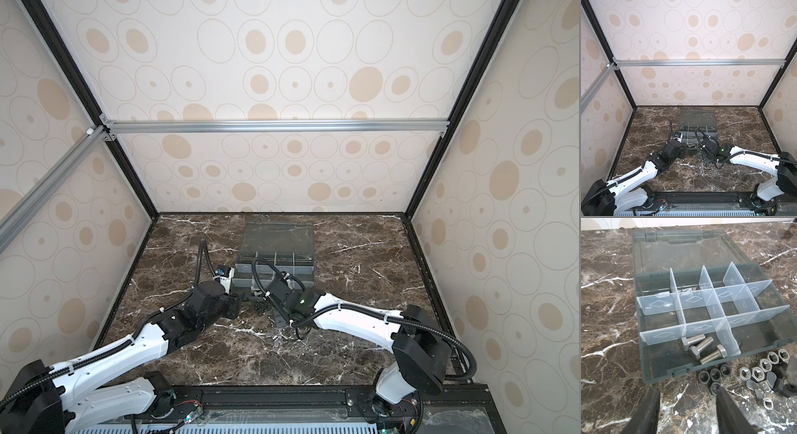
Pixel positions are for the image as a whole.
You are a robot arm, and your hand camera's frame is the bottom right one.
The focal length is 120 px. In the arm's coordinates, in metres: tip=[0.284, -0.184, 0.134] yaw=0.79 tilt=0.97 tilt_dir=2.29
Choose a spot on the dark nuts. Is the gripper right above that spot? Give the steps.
Dark nuts: at (715, 374)
Going straight down, the gripper lands at: (678, 396)
Gap right in the image ~ 0.068 m
Gap up in the image ~ 0.034 m
Image right, in the arm's axes = (cos(yaw), sin(yaw)) = (cos(0.79), sin(0.79)) = (0.704, 0.710)
Image up, in the arm's axes = (-sin(yaw), cos(yaw)) = (-0.710, 0.704)
Move = gap right * image right + gap up * image up = 0.068 * (0.704, 0.710) + 0.034 * (-0.710, 0.704) = (0.024, 0.072) m
New position = tip + move = (0.284, -0.184) + (0.024, 0.072) = (0.308, -0.112) m
Length of the move = sqrt(0.024**2 + 0.072**2) = 0.076 m
Lined up (within 0.02 m)? 0.076 >= 0.02, so no
